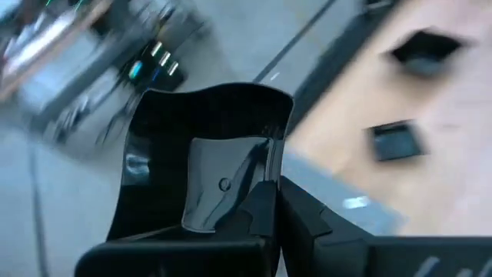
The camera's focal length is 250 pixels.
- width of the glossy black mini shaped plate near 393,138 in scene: 6 centimeters
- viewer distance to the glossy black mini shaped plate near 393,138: 37 centimeters
